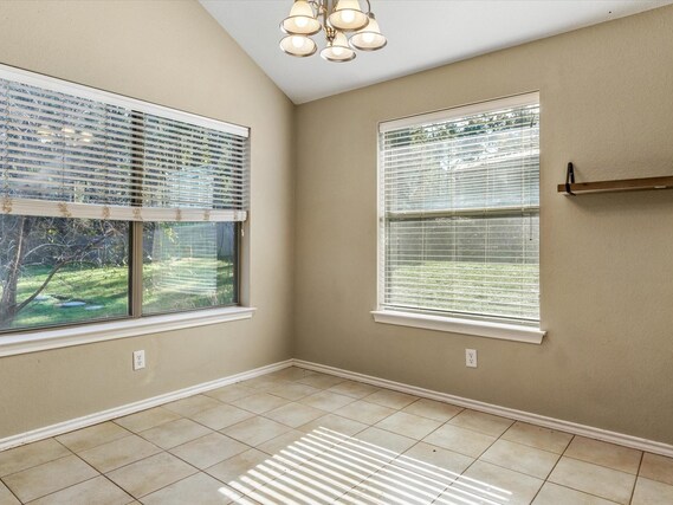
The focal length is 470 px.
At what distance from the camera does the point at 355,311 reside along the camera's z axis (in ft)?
12.4

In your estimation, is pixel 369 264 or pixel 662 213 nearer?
pixel 662 213

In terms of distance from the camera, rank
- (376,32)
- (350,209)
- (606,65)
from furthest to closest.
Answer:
(350,209) → (606,65) → (376,32)

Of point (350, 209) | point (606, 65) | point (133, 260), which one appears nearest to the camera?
point (606, 65)

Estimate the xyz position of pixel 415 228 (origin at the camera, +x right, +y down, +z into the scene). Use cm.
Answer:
(58, -17, 349)

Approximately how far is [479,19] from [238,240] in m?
2.33

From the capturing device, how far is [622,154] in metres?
2.60

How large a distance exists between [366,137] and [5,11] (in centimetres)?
236

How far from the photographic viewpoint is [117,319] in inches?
122

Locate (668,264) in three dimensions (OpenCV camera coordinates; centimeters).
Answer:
(173, 6, 249)

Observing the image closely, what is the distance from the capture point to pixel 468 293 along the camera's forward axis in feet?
10.6

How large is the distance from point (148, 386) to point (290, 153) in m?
2.21

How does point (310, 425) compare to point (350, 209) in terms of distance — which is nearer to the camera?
point (310, 425)

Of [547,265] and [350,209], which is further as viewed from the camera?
[350,209]

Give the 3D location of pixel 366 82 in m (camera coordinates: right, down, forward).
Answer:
(0.23, -1.31, 3.65)

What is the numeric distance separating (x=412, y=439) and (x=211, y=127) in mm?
2553

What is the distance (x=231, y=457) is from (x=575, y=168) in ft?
8.16

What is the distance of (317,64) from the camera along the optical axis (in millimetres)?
3606

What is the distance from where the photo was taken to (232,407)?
3.15 metres

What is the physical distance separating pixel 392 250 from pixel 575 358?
1.44m

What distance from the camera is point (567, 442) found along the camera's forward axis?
8.64 ft

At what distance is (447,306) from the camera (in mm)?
3329

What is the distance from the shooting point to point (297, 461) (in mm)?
2406
